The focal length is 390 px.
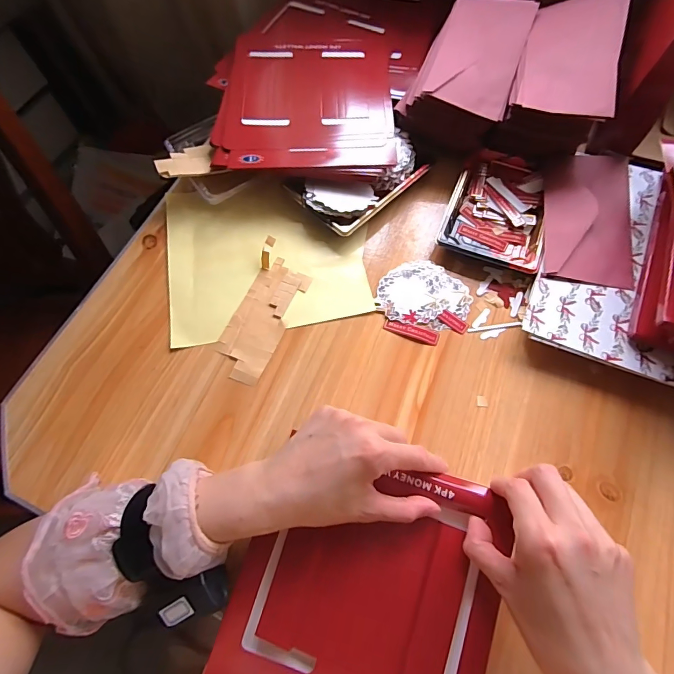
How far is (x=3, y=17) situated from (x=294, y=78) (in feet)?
2.13

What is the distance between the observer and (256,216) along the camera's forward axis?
1.582ft

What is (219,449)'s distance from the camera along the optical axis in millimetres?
373

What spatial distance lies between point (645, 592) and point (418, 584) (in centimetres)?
18.6

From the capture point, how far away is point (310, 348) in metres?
0.41

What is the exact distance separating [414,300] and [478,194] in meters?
0.17

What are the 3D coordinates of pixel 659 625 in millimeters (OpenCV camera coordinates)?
(252, 226, 306)

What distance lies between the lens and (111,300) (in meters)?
0.44

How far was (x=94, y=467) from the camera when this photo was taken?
0.37 m

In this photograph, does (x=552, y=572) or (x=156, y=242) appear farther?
(x=156, y=242)

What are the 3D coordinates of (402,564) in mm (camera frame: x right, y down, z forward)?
(52, 179, 309)

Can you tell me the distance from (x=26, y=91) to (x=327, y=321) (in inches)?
36.51

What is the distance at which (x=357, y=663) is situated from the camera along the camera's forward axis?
11.43 inches

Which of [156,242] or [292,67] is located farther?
[292,67]

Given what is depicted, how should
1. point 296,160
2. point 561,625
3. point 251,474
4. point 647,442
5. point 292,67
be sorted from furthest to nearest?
point 292,67 → point 296,160 → point 647,442 → point 251,474 → point 561,625

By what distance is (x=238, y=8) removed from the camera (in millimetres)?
664

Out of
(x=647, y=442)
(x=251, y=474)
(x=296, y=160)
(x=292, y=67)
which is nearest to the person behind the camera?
(x=251, y=474)

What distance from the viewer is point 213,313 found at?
42.9 centimetres

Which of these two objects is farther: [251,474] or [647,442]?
[647,442]

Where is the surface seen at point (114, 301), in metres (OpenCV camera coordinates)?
(-0.251, -0.040, 0.442)

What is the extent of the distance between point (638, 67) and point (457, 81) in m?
0.20

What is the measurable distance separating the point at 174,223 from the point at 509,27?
46.6 centimetres

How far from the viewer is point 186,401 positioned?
0.40 metres
